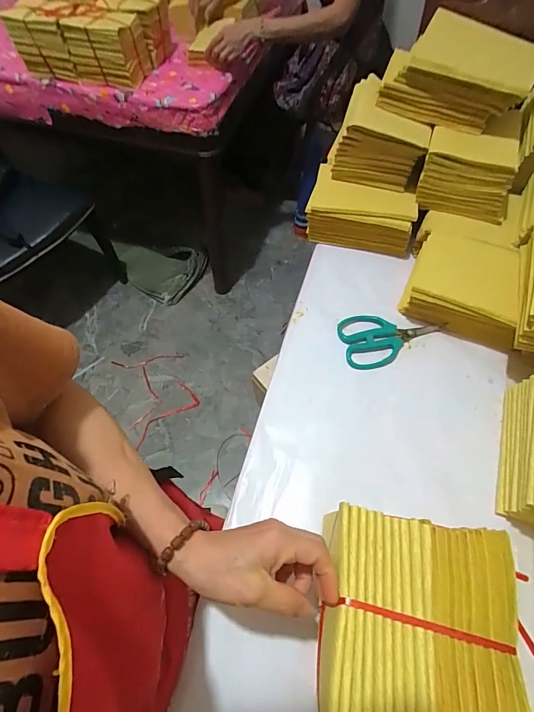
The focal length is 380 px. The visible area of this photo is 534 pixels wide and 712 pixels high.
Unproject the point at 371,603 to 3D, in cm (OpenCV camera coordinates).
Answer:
(7.8, 18.4, 28.5)

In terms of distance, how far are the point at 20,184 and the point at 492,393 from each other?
1.647 metres

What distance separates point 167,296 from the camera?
1710mm

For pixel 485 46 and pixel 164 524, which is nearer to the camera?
pixel 164 524

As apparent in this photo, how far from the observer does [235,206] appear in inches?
75.04

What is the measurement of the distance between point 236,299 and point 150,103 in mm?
835

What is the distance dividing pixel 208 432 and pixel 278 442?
0.973 meters

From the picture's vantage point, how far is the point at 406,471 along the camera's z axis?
464 mm

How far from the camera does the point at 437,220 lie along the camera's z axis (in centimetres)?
60.7

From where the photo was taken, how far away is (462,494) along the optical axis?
439 millimetres

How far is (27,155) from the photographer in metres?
1.613

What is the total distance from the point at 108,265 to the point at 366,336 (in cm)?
171.4

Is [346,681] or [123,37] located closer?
[346,681]

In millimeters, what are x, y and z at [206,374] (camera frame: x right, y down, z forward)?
(-245, 73, 1535)

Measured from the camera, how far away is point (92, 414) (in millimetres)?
329

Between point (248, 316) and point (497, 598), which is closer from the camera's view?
point (497, 598)

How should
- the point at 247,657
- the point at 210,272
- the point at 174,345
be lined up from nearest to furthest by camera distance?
the point at 247,657 → the point at 174,345 → the point at 210,272

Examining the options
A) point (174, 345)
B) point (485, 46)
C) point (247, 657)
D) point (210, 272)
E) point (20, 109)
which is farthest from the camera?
point (210, 272)

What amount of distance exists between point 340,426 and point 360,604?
23.3 cm

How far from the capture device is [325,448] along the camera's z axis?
48.4cm

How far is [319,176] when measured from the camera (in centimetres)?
64.2

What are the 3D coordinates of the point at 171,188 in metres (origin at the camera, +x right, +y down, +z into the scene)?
(-0.444, -0.777, 1.768)

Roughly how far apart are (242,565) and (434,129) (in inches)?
25.09
